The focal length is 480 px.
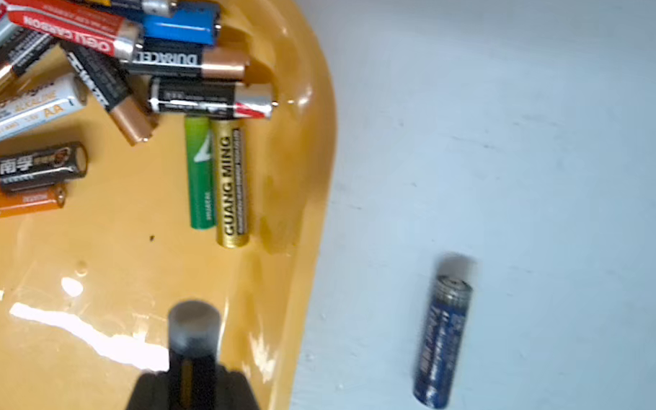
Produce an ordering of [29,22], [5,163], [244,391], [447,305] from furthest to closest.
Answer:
1. [447,305]
2. [5,163]
3. [29,22]
4. [244,391]

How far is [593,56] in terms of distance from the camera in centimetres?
21.2

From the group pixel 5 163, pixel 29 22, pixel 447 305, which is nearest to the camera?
pixel 29 22

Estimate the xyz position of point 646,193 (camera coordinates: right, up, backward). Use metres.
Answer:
(0.114, 0.008, -0.230)

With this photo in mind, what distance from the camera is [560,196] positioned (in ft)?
0.737

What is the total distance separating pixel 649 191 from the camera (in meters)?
0.230

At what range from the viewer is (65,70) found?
17.1 cm

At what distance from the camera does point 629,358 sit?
0.812 feet

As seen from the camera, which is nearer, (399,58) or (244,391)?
(244,391)

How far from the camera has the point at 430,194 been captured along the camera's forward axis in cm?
21.5

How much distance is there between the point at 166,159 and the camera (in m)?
0.190

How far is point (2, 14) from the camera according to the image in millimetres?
147

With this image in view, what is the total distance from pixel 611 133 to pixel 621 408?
10.5 centimetres

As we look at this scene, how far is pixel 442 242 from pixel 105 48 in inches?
5.94

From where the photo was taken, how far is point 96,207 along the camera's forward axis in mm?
190

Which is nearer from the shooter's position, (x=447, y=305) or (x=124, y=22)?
(x=124, y=22)

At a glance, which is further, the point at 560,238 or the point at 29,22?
the point at 560,238

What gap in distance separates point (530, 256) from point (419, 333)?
5.1cm

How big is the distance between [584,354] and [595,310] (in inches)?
0.71

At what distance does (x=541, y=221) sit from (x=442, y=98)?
0.060 m

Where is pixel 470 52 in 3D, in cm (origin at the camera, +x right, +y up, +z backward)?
(5.1, 5.6, -20.3)

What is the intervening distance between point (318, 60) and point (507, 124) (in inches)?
4.19

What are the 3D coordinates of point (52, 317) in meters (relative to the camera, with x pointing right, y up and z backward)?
(-0.120, -0.048, -0.199)
